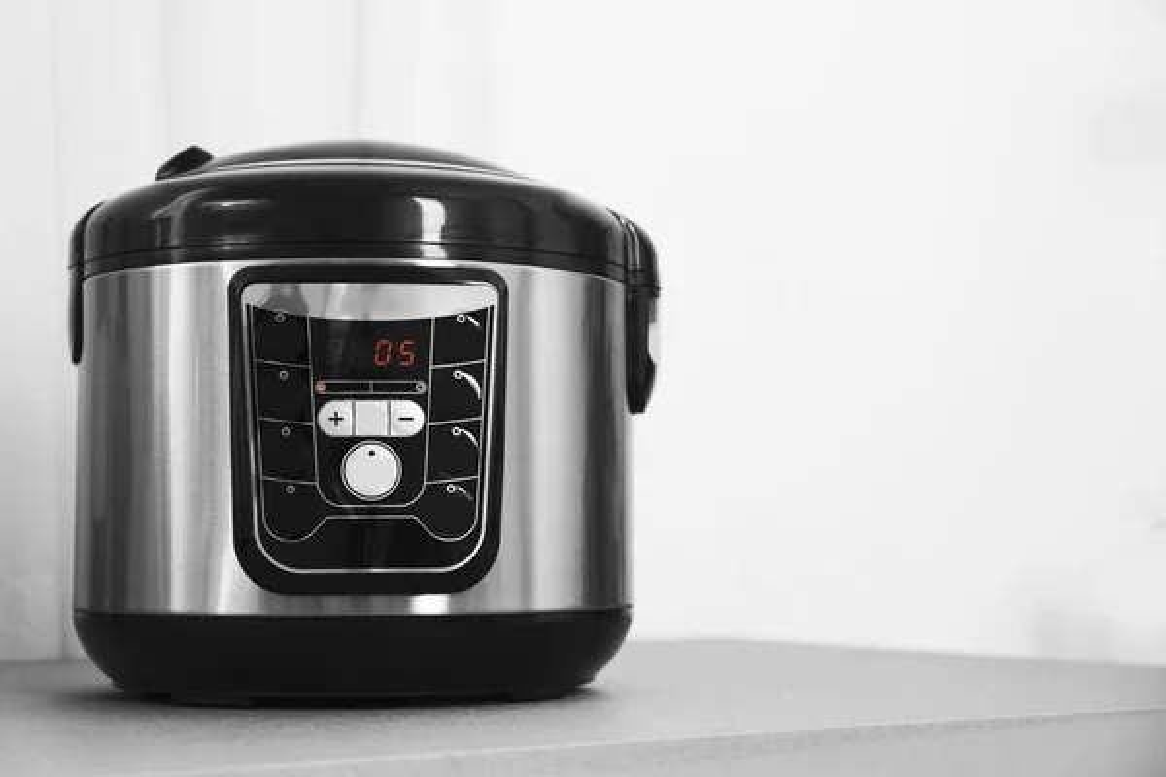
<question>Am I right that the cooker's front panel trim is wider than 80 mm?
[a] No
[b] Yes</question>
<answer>b</answer>
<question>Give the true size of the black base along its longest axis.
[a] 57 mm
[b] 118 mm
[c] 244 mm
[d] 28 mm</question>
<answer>c</answer>
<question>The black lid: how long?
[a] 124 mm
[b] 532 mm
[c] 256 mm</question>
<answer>c</answer>
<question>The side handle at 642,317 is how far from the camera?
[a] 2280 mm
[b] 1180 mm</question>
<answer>b</answer>
